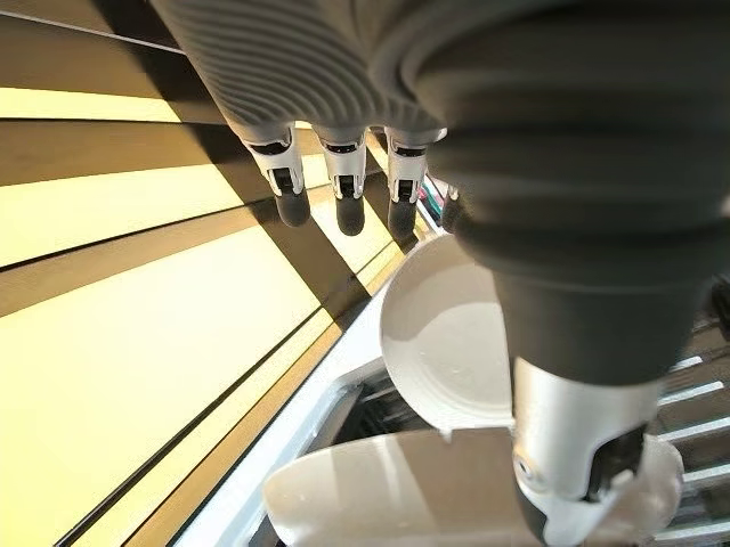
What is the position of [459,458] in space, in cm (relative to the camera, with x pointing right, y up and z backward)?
(3.0, -6.0, -13.4)

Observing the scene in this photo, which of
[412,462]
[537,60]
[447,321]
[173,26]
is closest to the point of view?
[537,60]

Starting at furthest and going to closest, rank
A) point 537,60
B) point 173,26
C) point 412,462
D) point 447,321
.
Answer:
point 447,321 → point 412,462 → point 173,26 → point 537,60

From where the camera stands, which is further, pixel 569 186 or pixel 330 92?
pixel 330 92

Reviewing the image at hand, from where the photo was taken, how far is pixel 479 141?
55mm

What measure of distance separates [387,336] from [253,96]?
30.7 centimetres

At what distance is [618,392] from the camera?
0.200ft

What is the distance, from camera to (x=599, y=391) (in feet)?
0.202

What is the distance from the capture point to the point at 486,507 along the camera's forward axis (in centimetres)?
12.7

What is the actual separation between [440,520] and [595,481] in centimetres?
7.7

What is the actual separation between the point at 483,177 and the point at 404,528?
131 millimetres

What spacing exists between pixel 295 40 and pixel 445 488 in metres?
0.139

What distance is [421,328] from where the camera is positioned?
0.372 meters

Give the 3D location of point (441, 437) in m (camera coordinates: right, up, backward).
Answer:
(0.025, -0.055, -0.139)

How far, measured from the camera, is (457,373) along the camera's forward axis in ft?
1.176

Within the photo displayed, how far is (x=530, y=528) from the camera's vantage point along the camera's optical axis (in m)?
0.085

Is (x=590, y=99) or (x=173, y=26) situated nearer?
(x=590, y=99)

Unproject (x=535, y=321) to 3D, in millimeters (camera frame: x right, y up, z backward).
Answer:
(27, -5, -62)

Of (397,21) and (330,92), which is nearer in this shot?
(397,21)

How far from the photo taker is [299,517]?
148 mm

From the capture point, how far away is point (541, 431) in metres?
0.070

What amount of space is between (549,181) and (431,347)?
32.5cm

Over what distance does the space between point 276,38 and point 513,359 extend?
0.240 ft
